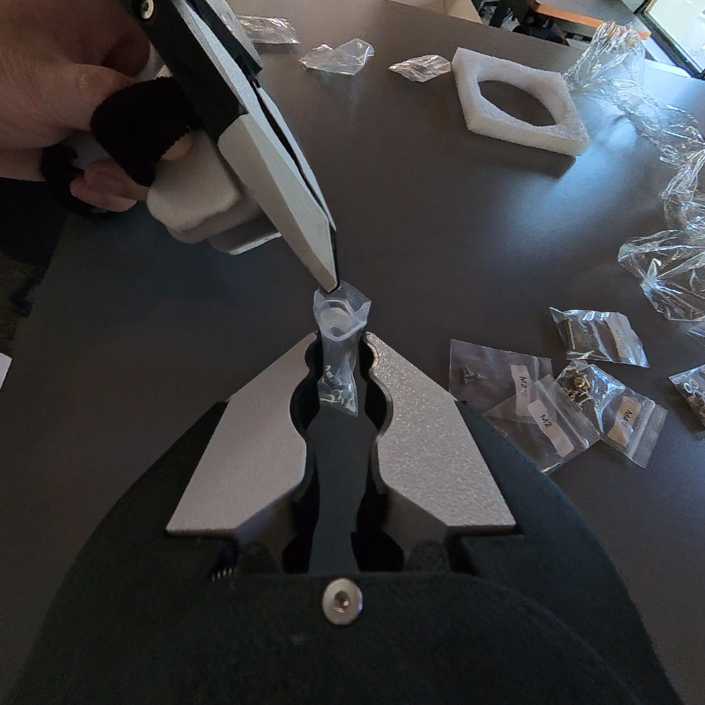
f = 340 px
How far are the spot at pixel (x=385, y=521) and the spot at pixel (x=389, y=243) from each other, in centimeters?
Straight line: 18.6 cm.

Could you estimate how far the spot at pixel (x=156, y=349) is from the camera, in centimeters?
Somewhere near 16.0 cm.

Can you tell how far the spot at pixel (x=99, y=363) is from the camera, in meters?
0.151 m.

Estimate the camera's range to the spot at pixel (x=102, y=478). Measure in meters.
0.131 m.

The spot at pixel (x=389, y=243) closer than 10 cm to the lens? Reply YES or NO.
NO

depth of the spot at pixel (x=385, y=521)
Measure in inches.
Maybe 2.9 in.

